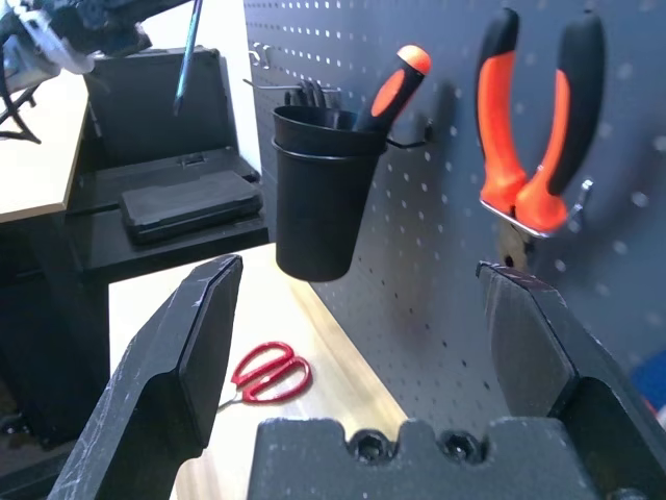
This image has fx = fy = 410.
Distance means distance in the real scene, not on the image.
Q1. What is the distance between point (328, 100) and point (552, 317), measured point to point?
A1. 36.3cm.

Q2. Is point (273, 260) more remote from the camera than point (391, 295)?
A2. Yes.

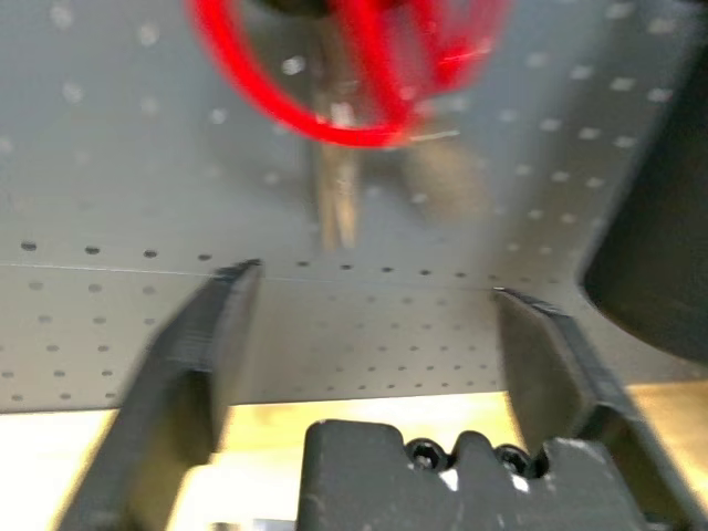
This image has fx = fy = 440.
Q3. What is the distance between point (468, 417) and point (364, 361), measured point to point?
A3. 10.4cm.

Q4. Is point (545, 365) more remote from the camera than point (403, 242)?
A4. No.

